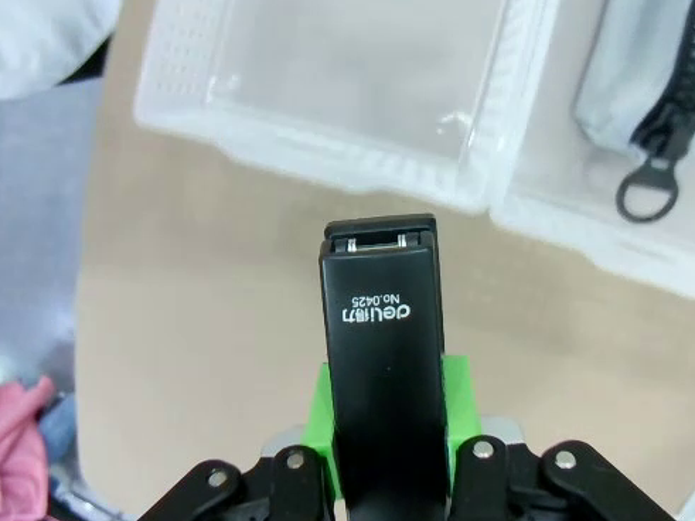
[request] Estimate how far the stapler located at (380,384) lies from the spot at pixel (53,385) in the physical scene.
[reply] 1851mm
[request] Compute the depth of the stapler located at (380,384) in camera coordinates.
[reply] 121mm
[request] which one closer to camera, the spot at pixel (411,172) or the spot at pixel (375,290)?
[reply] the spot at pixel (375,290)
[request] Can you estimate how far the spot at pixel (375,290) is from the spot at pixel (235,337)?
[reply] 300mm
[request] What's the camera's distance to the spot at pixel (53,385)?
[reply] 1584mm
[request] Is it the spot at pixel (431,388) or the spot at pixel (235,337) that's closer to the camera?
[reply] the spot at pixel (431,388)
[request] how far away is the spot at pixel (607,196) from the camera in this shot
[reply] 323mm
